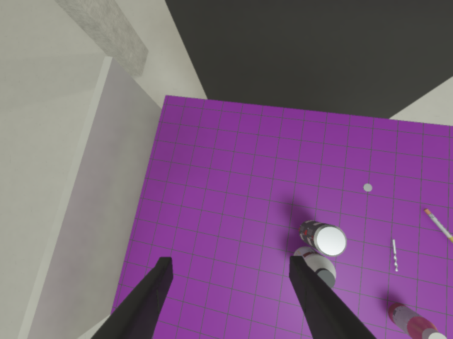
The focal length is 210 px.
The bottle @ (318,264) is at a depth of 36.9 centimeters.
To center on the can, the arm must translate right.
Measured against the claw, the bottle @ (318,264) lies right.
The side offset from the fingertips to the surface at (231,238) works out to 0.6 centimeters to the right.
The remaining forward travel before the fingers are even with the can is 20.6 centimeters.
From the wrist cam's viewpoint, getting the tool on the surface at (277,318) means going down.
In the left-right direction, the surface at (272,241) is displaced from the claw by 10.1 centimeters to the right.
